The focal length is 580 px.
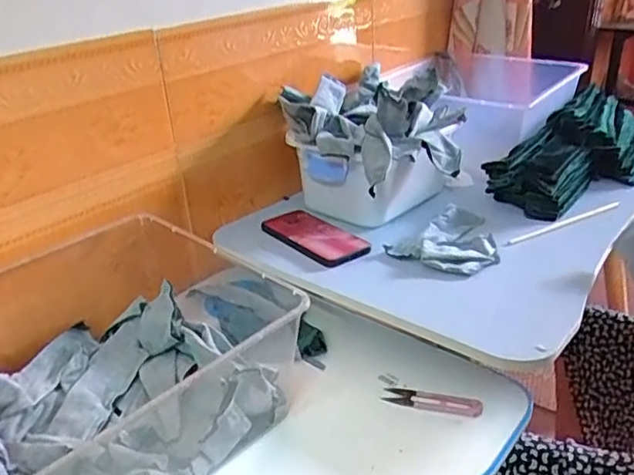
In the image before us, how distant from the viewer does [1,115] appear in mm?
624

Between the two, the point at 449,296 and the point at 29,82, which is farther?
the point at 449,296

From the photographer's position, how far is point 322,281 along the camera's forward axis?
2.414 ft

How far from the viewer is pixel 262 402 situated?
22.15 inches

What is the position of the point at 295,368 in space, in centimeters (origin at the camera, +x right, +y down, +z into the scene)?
(-2.4, 15.0, 66.5)

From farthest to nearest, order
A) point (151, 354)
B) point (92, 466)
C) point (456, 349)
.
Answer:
point (151, 354) > point (456, 349) > point (92, 466)

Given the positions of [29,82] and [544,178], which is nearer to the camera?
[29,82]

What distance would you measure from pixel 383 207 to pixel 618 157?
492 mm

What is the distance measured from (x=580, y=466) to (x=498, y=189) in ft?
1.381

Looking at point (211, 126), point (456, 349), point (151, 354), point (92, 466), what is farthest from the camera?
point (211, 126)

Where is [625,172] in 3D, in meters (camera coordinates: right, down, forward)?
(0.557, -0.118, 1.054)

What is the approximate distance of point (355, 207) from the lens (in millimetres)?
863

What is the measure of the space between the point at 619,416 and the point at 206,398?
75.1 cm

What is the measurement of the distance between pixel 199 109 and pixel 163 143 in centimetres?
8.0

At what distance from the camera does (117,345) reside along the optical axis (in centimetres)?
69.5

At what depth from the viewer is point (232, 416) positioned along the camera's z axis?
532 millimetres

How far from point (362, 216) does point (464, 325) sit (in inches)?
8.71

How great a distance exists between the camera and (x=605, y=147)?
103.7 centimetres

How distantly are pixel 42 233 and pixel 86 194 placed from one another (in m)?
0.071

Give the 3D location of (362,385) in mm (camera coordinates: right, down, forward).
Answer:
(51, 164, 649)

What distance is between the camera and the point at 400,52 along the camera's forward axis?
4.567ft

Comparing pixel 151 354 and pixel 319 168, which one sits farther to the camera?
pixel 319 168

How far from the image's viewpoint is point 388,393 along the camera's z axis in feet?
2.094
